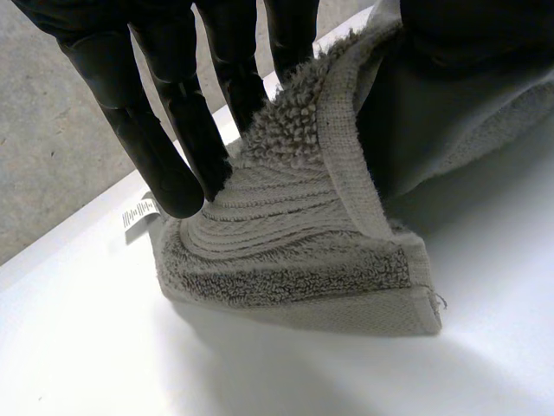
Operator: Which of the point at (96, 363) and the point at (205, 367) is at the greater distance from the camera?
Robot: point at (96, 363)
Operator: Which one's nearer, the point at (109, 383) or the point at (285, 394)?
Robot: point at (285, 394)
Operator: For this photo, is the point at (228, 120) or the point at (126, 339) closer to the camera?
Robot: point at (126, 339)
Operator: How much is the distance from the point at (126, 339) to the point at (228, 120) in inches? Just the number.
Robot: 19.0
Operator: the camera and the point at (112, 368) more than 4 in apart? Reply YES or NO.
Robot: YES
